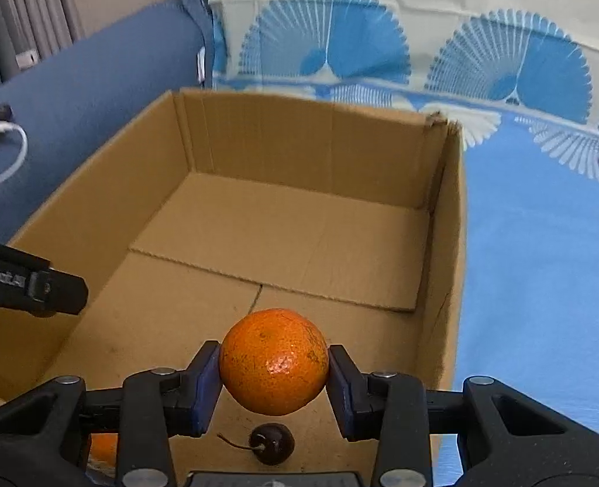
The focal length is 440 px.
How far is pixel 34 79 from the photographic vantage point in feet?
1.42

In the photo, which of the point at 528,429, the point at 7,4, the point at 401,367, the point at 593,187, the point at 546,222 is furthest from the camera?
the point at 7,4

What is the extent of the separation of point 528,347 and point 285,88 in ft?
1.75

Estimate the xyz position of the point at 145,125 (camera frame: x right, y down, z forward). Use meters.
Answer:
(-0.144, -0.111, 0.384)

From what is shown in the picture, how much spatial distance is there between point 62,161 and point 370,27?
0.47 m

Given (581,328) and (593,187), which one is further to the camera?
(593,187)

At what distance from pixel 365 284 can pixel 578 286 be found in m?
0.23

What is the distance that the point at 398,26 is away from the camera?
58.3 cm

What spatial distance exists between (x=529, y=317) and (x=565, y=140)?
0.35 meters

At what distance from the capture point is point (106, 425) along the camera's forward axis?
8.5cm

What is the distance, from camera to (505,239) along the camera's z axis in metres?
0.42

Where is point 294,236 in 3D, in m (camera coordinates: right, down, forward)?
(-0.005, -0.006, 0.402)

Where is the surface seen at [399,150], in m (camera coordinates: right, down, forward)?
(0.092, -0.084, 0.386)

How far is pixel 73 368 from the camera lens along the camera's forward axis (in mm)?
299

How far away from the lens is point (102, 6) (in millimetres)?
889

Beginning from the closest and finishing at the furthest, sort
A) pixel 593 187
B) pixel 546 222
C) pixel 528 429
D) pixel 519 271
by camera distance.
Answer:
pixel 528 429, pixel 519 271, pixel 546 222, pixel 593 187

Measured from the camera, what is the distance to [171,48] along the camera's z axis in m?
0.57

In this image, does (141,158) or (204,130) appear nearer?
(141,158)

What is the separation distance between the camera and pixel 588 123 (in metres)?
0.57

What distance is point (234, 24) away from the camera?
0.64m

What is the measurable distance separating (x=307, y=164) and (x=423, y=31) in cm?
32.8

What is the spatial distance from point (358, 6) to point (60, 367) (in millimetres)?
603

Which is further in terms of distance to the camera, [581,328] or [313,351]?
[581,328]
